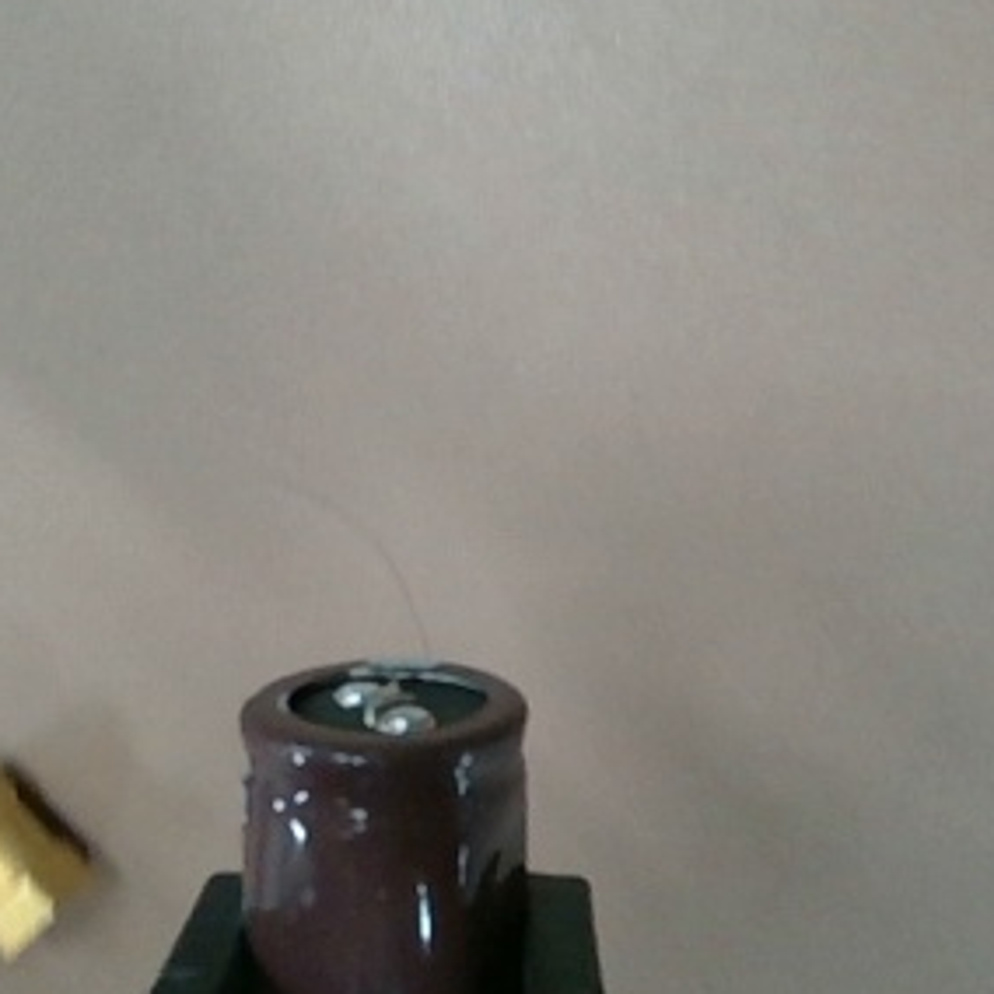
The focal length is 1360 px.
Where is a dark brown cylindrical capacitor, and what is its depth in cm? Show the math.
Location: (383, 768)
Edge pixels: (259, 982), (518, 980)
Apparent span = √((518 − 259)² + (982 − 980)²) = 259 px
Physical span ≈ 2.6 cm
Depth = focal length × physical span / apparent span = 1360 × 2.6 / 259 = 13.7 cm
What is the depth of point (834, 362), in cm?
25.4
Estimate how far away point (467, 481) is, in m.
0.269
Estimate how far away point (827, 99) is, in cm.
24.6
